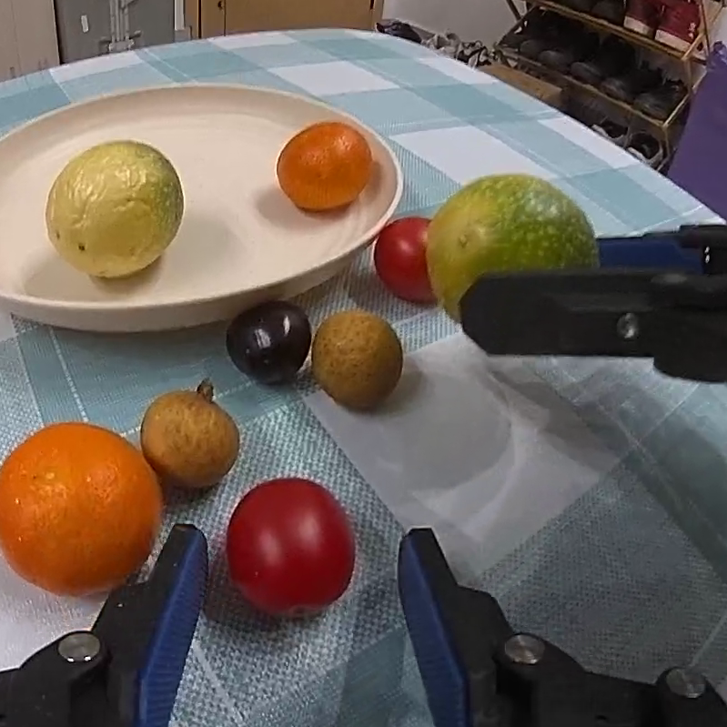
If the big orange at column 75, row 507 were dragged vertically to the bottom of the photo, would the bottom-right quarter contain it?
no
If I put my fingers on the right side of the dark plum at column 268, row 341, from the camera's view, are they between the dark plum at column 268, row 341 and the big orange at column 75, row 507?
no
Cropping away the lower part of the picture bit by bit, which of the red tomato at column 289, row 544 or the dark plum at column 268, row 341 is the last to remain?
the dark plum
